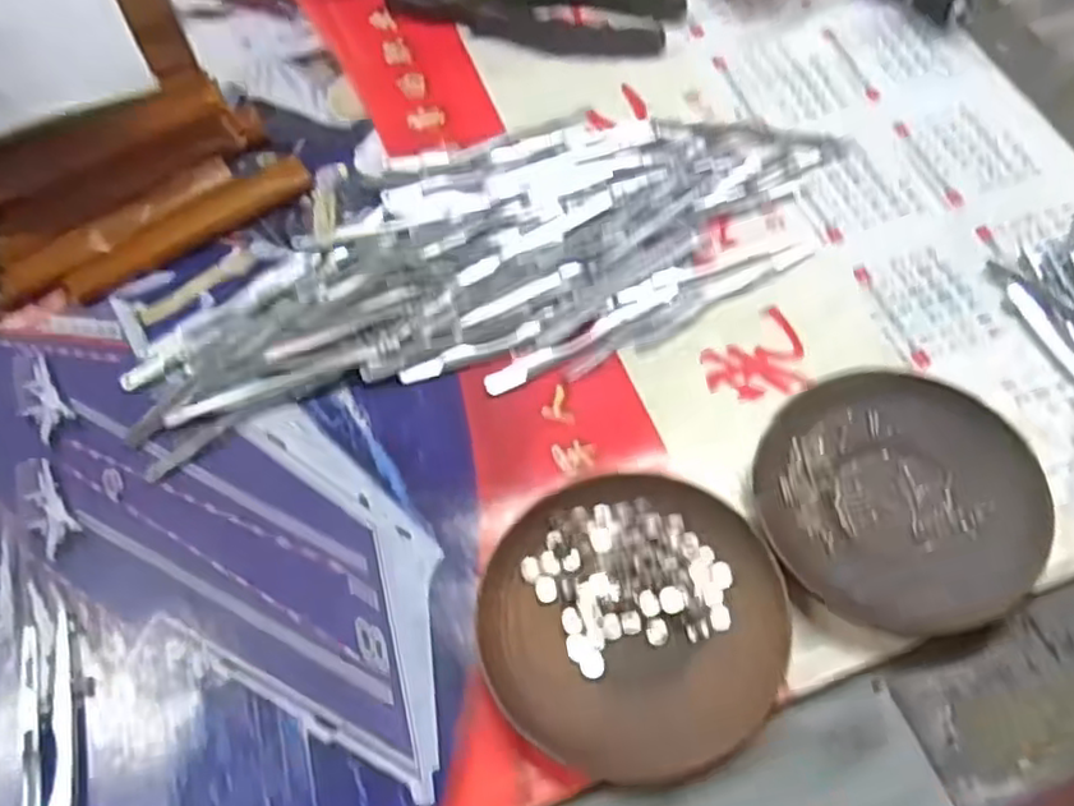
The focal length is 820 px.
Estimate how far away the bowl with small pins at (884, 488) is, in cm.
33.8
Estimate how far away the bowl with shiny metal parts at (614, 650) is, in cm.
31.3
